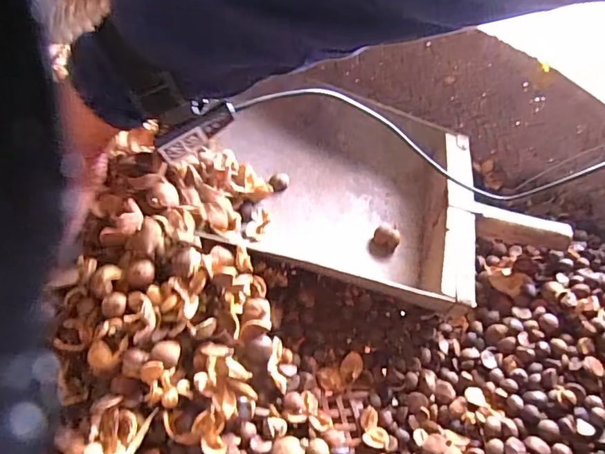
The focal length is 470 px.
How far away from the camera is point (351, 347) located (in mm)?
465

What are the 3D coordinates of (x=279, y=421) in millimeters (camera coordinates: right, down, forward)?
(-19, 159, 384)

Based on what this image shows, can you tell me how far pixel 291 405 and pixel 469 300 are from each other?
7.40 inches

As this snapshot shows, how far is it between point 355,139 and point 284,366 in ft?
1.046

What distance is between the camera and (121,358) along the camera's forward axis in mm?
355

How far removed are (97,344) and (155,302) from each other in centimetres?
5.1

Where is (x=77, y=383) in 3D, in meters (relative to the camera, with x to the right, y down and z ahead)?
(-0.180, 0.125, 0.379)

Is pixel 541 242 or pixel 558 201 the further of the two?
pixel 558 201

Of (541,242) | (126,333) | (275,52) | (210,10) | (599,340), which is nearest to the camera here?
(210,10)

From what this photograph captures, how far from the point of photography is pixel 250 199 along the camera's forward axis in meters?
0.497

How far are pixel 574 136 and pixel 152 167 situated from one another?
524 millimetres

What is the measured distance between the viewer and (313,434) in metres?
0.388

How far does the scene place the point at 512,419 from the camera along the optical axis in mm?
411

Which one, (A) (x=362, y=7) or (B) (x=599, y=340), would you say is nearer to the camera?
(A) (x=362, y=7)

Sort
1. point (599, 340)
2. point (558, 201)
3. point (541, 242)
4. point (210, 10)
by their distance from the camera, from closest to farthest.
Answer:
1. point (210, 10)
2. point (599, 340)
3. point (541, 242)
4. point (558, 201)

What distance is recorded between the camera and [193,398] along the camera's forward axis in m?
0.360

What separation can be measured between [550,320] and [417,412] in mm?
166

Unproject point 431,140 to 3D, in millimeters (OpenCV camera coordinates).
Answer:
(157, -105, 572)

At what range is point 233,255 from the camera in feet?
1.359

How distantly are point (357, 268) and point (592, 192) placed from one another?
1.085 ft

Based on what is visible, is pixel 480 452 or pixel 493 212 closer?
pixel 480 452

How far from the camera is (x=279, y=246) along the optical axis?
49.0 centimetres

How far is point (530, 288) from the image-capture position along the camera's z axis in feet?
1.636
